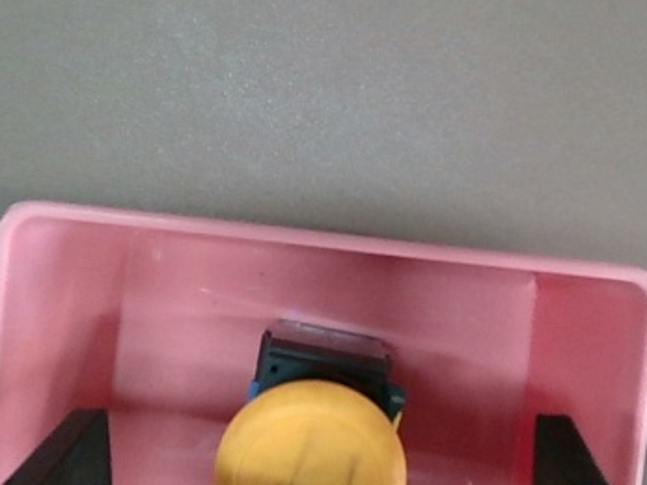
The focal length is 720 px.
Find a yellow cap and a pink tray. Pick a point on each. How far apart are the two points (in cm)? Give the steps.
Yellow cap: pixel (310, 474), depth ≈ 14.4 cm
Pink tray: pixel (129, 314), depth ≈ 21.9 cm
Gap in the image plane ≈ 6.4 cm
Depth gap = 21.9 - 14.4 = 7.5 cm
Distance = sqrt(gap in the image plane^2 + depth gap^2) = sqrt(6.4^2 + 7.5^2) = 9.9 cm
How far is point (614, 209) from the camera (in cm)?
22.9
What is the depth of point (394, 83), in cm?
22.5
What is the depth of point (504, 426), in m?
0.227
